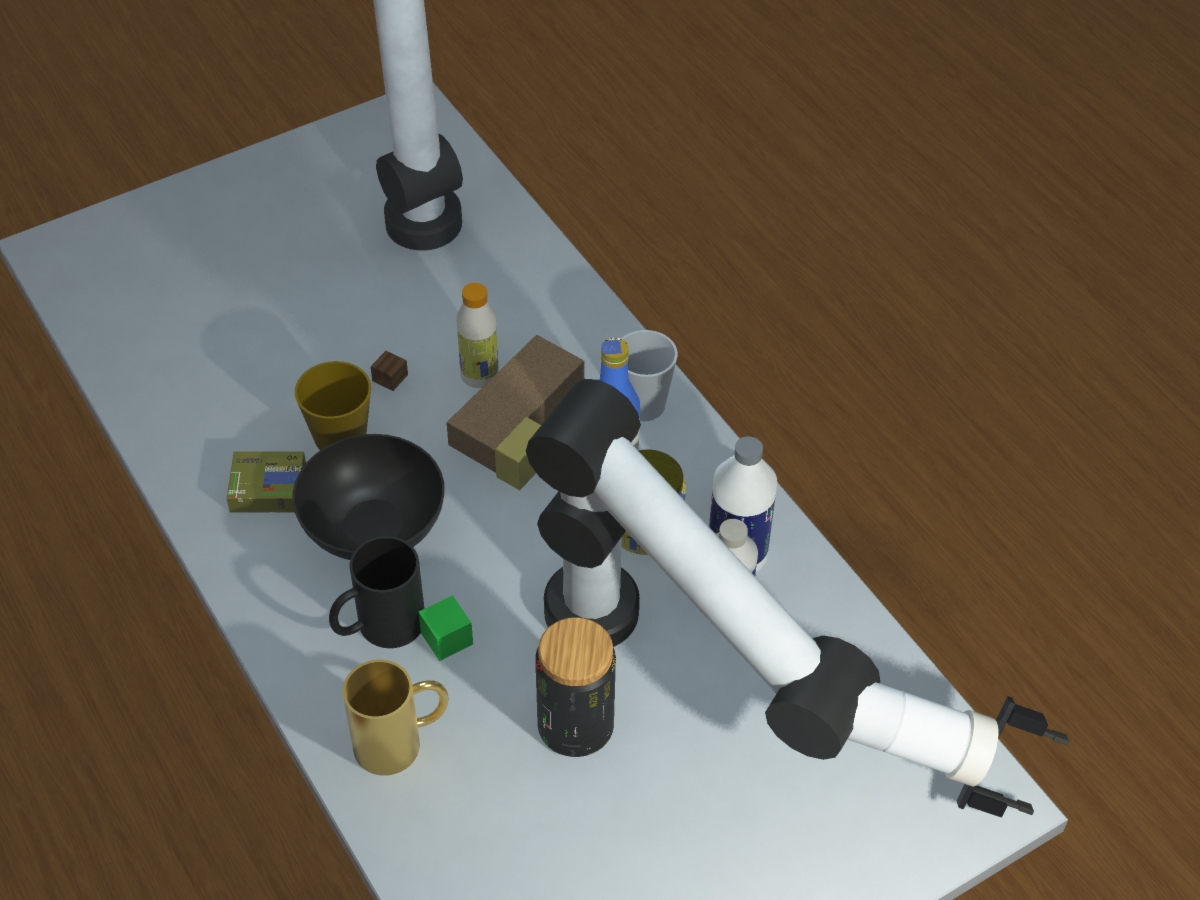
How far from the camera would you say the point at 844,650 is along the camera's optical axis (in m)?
1.765

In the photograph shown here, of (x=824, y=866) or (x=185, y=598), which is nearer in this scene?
(x=824, y=866)

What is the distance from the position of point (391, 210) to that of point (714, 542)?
0.842 meters

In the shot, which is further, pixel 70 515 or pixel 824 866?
pixel 70 515

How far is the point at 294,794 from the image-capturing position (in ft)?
8.949

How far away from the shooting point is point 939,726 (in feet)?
5.777

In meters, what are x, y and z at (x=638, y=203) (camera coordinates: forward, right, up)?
(3.542, 0.074, 0.475)

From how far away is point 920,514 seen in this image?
306.9cm

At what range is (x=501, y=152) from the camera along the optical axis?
3631mm

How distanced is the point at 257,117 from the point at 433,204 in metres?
1.431

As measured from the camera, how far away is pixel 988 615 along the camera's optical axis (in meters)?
2.942

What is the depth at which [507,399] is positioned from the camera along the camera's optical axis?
7.210ft

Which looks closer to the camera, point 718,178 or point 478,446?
point 478,446

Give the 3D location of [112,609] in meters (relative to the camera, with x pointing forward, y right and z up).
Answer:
(2.934, -0.778, -0.254)

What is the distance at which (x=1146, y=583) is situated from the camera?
2984 millimetres

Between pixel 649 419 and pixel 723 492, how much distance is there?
264mm

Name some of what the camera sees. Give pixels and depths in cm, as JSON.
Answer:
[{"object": "block", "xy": [389, 370], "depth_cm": 224.6}, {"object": "box", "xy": [263, 480], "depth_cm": 213.8}]

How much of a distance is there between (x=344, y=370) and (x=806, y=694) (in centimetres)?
74.5
